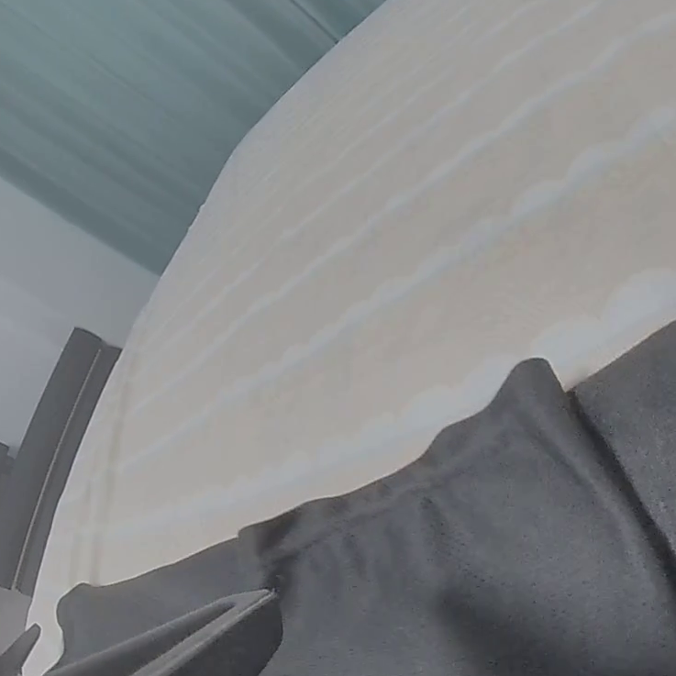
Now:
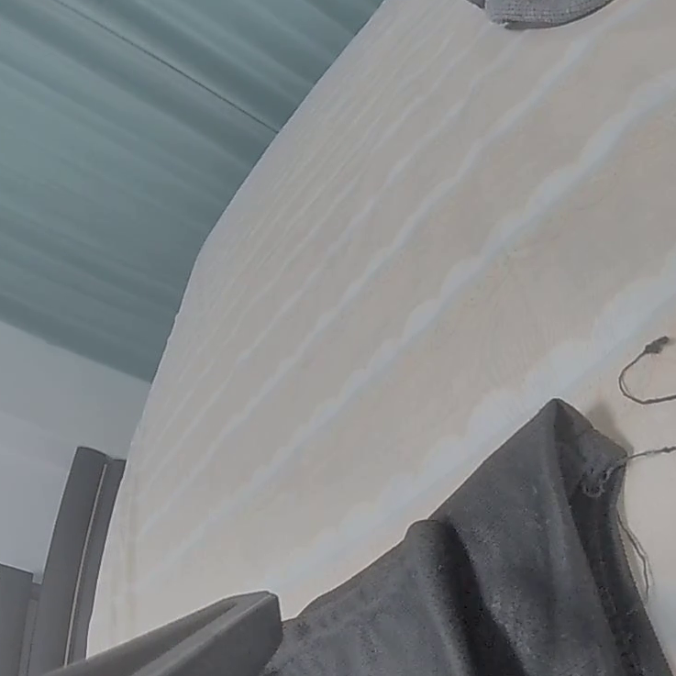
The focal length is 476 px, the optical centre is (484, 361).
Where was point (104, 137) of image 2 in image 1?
[161, 16]
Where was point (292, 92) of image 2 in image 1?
[363, 4]
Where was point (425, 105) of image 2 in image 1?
[544, 8]
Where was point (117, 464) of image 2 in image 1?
[113, 350]
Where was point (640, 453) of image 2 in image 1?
out of view
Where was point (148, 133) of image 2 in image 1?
[207, 20]
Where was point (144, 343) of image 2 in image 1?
[159, 236]
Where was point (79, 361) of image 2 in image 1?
[92, 242]
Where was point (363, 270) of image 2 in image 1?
[458, 151]
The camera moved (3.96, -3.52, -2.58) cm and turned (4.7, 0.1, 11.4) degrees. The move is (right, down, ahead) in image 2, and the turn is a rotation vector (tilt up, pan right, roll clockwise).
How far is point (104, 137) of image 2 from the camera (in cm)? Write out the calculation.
Match in image 1: (161, 16)
Lens distortion: too large to triangulate
Estimated depth ~ 125.8 cm
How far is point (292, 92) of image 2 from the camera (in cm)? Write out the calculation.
Match in image 1: (363, 4)
Lens distortion: too large to triangulate
Estimated depth ~ 131.4 cm
